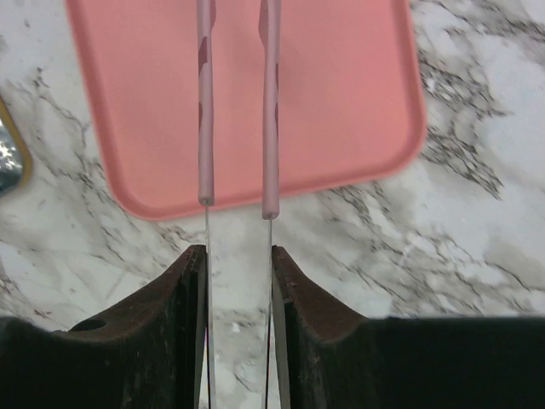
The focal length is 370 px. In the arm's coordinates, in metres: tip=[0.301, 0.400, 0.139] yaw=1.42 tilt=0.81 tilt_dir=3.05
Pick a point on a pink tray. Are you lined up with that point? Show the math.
Pink tray: at (352, 110)
Going straight down, the gripper lands at: (256, 221)
Offset right in the image ≈ 0.066 m
Offset up in the image ≈ 0.077 m
Image right, in the arm's axes = (cos(yaw), sin(yaw)) = (cos(1.42), sin(1.42)) = (0.150, 0.989)
Image up, in the arm's axes = (-sin(yaw), cos(yaw)) = (-0.989, 0.150)
Move = offset right × image right + offset up × image up = 0.066 × (0.150, 0.989) + 0.077 × (-0.989, 0.150) = (-0.066, 0.077) m
New position = tip + move = (0.301, 0.400) + (-0.066, 0.077) = (0.235, 0.477) m
Length of the move = √((-0.066)² + 0.077²) = 0.101 m
Lined up (within 0.02 m)? 0.101 ≥ 0.02, so no
